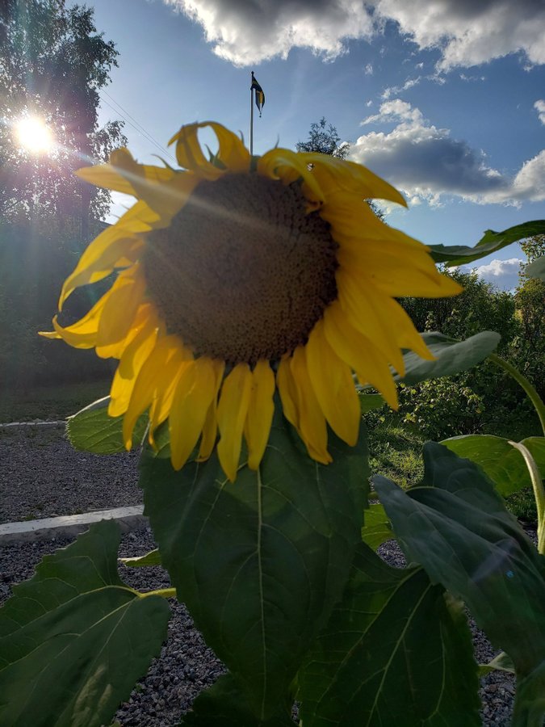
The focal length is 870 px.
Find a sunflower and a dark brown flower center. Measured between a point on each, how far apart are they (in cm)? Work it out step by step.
Sunflower: pixel (247, 296), depth: about 58.6 cm
Dark brown flower center: pixel (242, 269), depth: about 58.3 cm
Offset across the image: about 1.8 cm
Depth offset = 58.6 - 58.3 = 0.3 cm
Total distance = sqrt(offset across the image^2 + depth offset^2) = sqrt(1.8^2 + 0.3^2) = 1.8 cm
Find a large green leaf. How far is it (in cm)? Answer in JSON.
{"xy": [259, 552], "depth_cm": 53.6}
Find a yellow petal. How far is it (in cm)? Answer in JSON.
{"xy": [333, 386], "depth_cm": 58.7}
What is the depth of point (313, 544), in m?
0.530
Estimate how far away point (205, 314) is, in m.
0.607
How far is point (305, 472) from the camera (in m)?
0.558
